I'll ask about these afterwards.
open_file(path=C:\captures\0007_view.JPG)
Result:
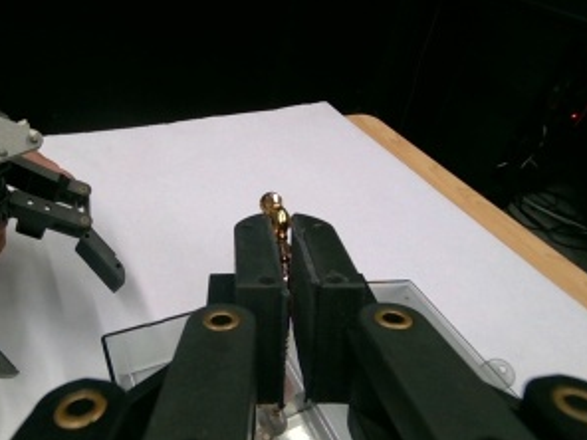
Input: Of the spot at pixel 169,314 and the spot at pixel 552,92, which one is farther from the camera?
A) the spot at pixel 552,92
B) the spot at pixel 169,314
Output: A) the spot at pixel 552,92
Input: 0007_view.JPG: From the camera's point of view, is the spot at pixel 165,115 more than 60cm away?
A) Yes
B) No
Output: A) Yes
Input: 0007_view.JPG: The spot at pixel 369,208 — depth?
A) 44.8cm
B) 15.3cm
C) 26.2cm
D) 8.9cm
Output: A) 44.8cm
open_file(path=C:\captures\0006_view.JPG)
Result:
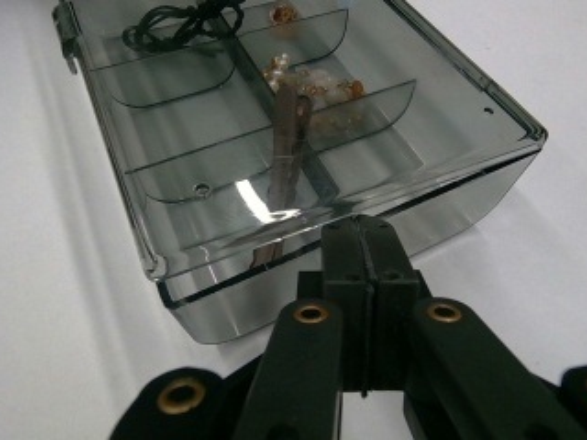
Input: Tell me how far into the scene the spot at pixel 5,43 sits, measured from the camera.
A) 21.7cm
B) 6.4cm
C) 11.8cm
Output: A) 21.7cm
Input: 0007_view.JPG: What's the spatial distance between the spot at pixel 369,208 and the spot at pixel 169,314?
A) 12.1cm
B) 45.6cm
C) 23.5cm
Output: C) 23.5cm
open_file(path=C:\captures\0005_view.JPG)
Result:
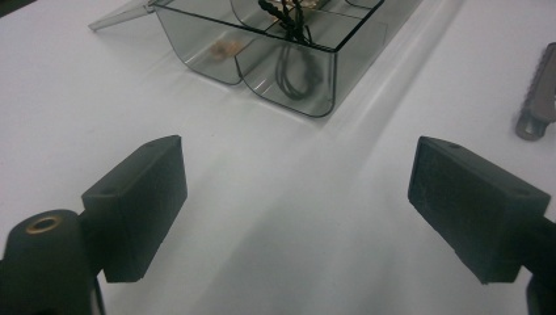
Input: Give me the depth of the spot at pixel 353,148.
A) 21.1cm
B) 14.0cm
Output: B) 14.0cm
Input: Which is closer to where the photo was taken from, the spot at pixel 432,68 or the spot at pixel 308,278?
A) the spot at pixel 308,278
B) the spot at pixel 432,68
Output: A) the spot at pixel 308,278
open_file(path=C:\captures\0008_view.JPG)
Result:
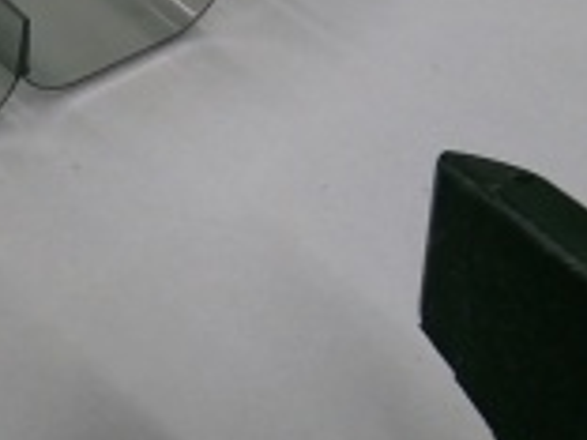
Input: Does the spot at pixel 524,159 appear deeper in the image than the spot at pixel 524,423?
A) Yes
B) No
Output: A) Yes
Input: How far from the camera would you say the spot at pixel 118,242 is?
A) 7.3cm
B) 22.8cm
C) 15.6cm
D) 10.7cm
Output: C) 15.6cm
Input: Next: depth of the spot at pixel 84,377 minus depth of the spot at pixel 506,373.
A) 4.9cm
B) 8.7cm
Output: A) 4.9cm
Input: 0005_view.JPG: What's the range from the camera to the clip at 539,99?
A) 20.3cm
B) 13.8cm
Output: B) 13.8cm
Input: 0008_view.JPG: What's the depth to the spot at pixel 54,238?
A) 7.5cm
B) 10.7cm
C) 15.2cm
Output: C) 15.2cm
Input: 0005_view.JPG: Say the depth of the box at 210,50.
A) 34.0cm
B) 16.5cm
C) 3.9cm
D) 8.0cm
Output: B) 16.5cm
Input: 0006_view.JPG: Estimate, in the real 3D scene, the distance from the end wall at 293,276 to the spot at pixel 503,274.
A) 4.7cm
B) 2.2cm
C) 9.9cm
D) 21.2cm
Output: C) 9.9cm
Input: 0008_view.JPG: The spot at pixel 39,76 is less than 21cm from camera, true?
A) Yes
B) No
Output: A) Yes
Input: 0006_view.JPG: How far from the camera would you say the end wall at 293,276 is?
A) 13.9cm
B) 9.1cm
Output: B) 9.1cm
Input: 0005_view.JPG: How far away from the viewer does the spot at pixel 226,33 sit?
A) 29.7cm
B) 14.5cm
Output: B) 14.5cm
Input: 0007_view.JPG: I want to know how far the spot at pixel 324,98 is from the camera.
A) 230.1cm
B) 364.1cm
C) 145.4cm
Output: C) 145.4cm
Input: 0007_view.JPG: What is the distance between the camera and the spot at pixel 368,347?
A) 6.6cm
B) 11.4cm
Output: A) 6.6cm
